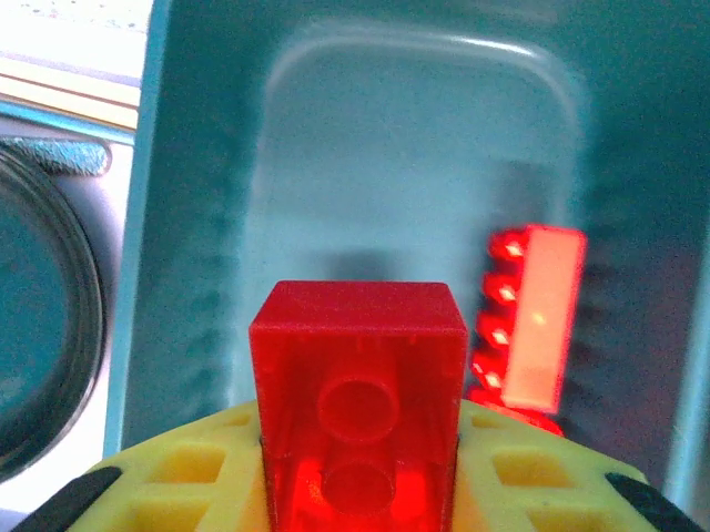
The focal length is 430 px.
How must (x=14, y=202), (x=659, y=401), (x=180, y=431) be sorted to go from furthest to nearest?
(x=14, y=202), (x=659, y=401), (x=180, y=431)

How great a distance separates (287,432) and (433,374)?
0.076 feet

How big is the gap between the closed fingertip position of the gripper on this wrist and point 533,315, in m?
0.085

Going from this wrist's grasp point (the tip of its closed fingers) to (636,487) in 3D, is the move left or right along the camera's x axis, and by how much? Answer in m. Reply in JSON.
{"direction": "right", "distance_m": 0.037}

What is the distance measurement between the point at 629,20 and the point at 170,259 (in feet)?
0.564

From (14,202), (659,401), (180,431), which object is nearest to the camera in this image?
(180,431)

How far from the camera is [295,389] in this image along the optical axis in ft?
0.203

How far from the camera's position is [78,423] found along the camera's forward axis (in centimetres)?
18.6

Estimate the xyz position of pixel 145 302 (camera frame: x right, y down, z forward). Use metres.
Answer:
(-0.062, 0.011, 0.127)

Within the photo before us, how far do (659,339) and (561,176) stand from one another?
3.00 inches

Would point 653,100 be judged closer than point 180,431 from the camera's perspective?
No

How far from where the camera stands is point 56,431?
170mm

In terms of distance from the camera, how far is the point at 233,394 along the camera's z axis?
0.601 feet

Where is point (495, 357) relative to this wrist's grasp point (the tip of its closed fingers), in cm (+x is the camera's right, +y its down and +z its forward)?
(5.1, 0.0, 6.7)

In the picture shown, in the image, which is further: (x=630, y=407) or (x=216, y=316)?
(x=216, y=316)

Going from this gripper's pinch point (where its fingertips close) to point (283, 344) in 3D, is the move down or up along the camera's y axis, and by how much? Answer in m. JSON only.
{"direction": "up", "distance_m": 0.023}

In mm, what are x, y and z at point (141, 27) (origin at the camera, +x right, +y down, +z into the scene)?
(-89, -100, 179)

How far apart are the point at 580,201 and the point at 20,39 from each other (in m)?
0.241

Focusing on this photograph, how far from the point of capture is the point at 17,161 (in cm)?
16.4

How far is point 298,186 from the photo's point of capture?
18.0cm

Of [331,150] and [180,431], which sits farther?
[331,150]

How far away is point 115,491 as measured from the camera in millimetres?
56

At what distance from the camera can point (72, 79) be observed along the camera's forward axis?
17.7 cm

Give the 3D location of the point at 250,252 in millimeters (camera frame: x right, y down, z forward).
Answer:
(-44, -6, 180)

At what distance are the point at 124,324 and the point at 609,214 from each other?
0.559 ft

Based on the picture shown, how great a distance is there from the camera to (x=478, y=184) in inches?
7.02

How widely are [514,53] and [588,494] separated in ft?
0.555
